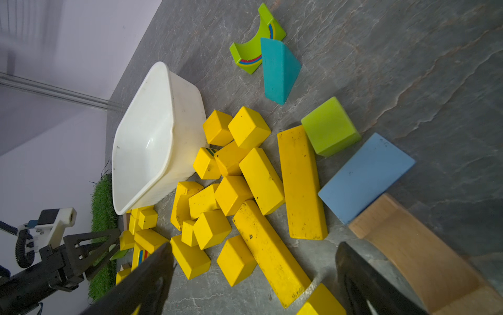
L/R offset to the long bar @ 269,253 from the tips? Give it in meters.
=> 0.015 m to the right.
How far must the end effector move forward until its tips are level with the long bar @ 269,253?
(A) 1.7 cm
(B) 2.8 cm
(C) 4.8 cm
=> C
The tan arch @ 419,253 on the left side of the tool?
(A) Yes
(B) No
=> B
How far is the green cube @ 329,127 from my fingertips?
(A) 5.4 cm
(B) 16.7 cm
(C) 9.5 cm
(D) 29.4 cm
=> C
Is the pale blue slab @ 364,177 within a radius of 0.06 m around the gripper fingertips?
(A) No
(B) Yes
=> A
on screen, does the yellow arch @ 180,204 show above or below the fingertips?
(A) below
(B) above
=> B
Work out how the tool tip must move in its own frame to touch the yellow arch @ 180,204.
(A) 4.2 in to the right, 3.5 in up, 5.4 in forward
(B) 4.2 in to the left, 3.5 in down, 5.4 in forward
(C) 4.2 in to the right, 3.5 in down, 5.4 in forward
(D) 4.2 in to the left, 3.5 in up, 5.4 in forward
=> B
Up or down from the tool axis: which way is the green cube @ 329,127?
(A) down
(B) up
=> B
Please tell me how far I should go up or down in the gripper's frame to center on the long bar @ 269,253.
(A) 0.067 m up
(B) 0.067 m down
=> B
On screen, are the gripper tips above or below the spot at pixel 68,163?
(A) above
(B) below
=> B
